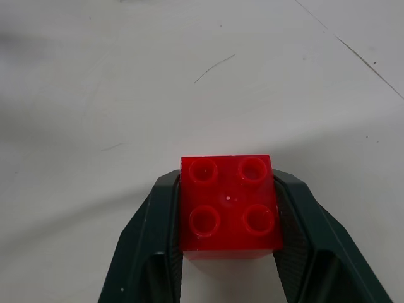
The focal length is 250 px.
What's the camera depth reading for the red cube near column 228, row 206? About 7.6 centimeters
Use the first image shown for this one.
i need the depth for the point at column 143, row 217 About 6.5 centimeters
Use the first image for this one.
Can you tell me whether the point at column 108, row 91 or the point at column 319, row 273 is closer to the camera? The point at column 319, row 273
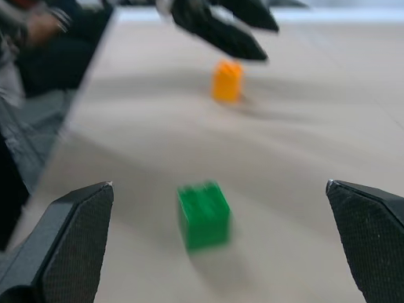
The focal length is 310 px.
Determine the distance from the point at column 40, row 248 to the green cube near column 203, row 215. About 15.2 centimeters
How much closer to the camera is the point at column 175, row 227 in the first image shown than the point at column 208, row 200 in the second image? 15.0 centimeters
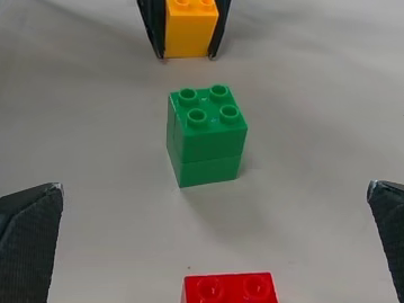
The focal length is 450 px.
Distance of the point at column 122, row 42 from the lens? About 30.6 centimeters
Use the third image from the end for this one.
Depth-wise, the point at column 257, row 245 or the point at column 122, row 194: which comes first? The point at column 257, row 245
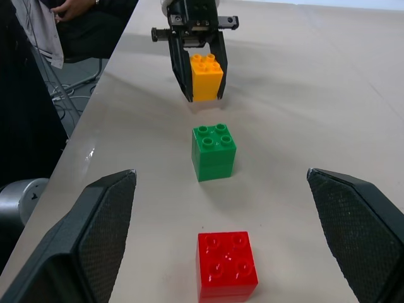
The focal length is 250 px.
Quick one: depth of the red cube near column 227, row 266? About 14.2 centimeters
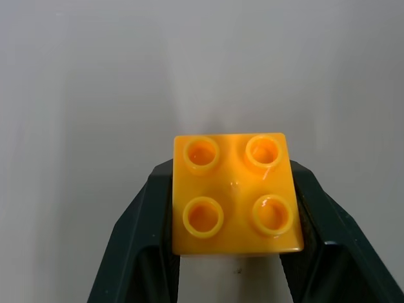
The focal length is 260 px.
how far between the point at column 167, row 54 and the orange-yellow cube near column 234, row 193 About 8.8 centimeters
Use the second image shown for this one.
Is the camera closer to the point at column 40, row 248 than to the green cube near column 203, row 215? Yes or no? Yes
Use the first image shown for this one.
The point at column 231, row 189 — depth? About 7.8 centimeters
